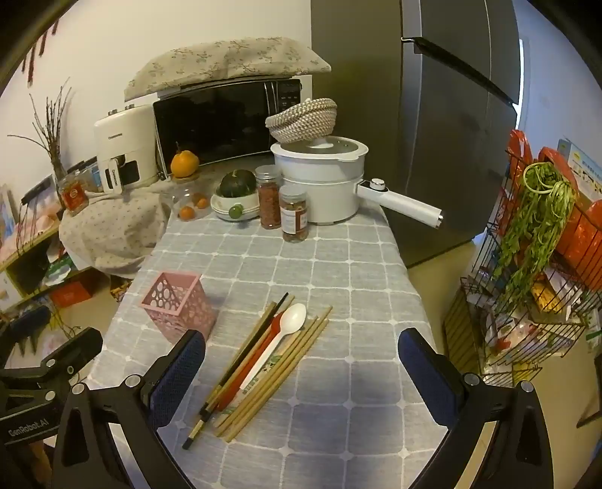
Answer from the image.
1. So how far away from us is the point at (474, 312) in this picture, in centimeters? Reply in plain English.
The point at (474, 312) has a depth from the camera of 45.3 centimetres.
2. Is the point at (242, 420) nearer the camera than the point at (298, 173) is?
Yes
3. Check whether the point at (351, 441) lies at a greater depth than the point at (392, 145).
No
